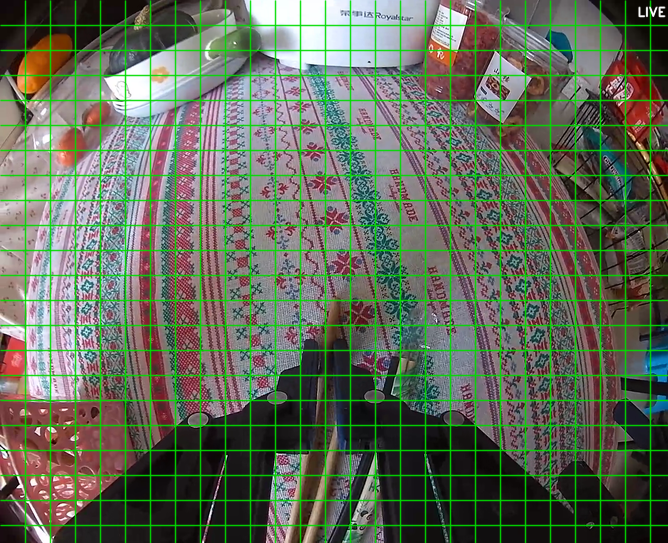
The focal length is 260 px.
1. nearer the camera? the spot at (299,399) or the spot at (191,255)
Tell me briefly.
The spot at (299,399) is nearer the lens.
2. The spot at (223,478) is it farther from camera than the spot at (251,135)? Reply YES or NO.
NO
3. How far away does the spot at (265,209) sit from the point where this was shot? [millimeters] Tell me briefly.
Approximately 153 mm.
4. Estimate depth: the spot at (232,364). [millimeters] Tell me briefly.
Roughly 127 mm.
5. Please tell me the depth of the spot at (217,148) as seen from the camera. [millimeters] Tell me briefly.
Depth: 168 mm.
